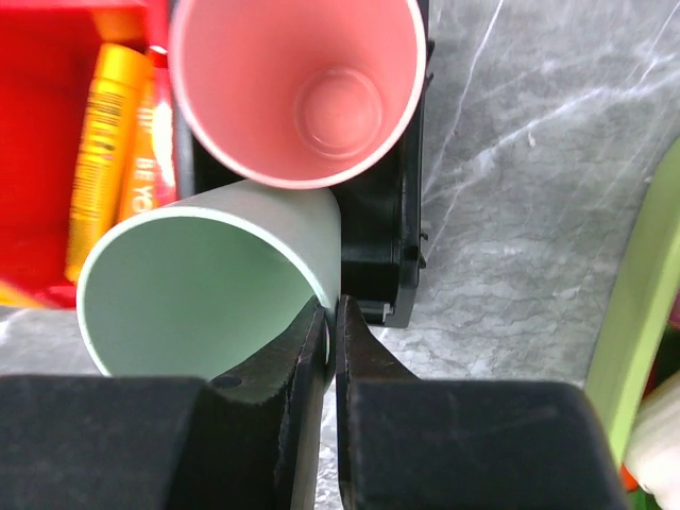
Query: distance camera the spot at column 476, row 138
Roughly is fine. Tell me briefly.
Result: Roughly 26 cm.
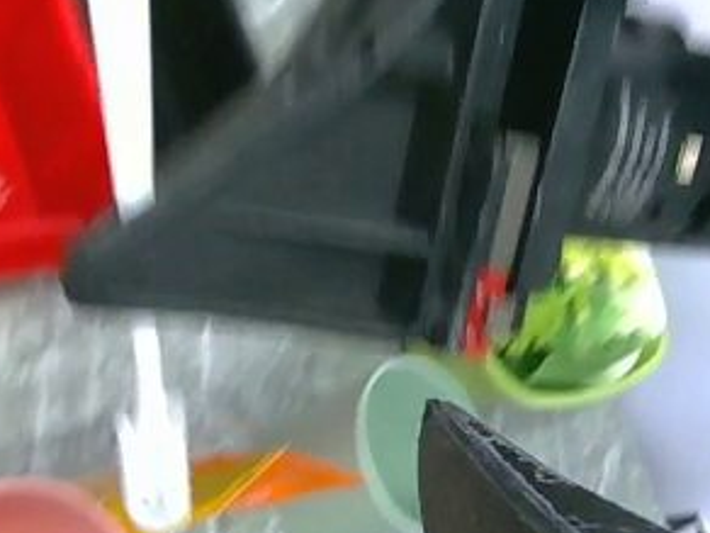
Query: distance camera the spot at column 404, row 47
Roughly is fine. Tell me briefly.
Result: Roughly 20 cm.
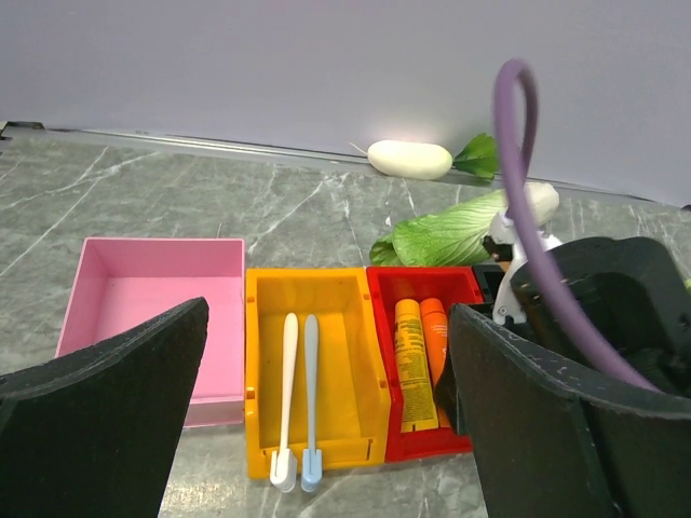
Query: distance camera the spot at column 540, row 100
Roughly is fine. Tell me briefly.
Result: Roughly 59 cm.
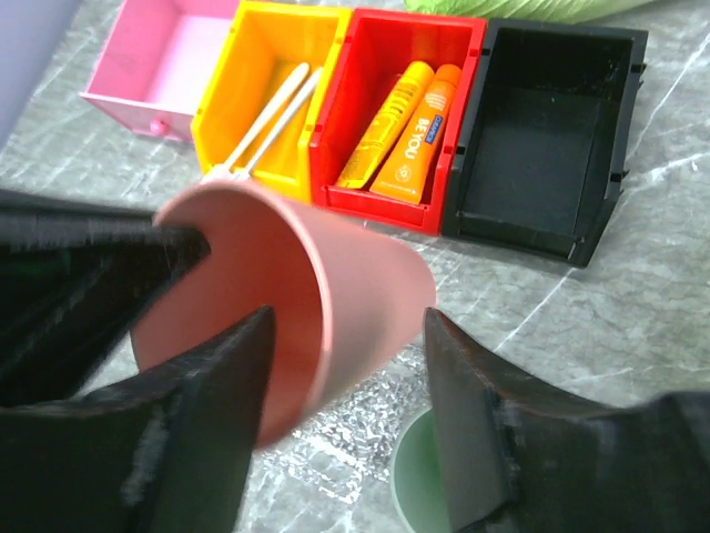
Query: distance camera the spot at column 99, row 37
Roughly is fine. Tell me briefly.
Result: Roughly 57 cm.
